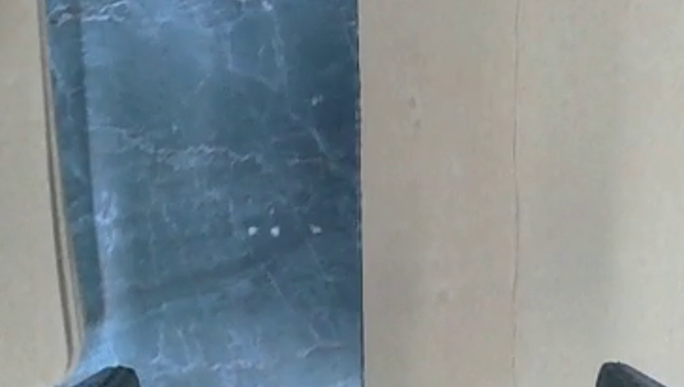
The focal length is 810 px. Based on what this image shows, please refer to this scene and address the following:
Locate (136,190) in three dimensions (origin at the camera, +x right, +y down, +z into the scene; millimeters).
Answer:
(-64, 0, 259)

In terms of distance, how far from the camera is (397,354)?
202 mm

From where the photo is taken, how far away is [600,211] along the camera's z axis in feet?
0.733

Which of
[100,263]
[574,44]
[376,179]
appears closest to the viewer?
[376,179]

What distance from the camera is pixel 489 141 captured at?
0.697ft

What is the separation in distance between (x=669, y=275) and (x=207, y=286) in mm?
142

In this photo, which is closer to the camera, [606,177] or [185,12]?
[606,177]

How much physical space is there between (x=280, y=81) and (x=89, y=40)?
60 millimetres

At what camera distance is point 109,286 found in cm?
25.6

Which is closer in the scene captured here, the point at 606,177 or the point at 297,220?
the point at 606,177

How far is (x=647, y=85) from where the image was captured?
0.227 m

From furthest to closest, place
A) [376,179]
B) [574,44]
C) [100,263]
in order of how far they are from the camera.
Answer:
[100,263] → [574,44] → [376,179]

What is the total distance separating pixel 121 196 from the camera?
258mm

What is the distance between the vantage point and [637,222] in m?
0.227

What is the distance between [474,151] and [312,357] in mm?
99

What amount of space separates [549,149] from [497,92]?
0.022 m

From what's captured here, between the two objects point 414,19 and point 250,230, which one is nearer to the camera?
point 414,19

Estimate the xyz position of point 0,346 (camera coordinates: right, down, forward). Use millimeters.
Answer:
(-94, 43, 225)

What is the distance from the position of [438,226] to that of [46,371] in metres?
0.117

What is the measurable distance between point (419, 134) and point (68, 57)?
0.117 metres

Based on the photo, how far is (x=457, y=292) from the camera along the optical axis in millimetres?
210

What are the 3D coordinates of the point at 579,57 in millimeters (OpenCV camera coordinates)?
(64, -36, 221)

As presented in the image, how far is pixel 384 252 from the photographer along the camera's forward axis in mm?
201
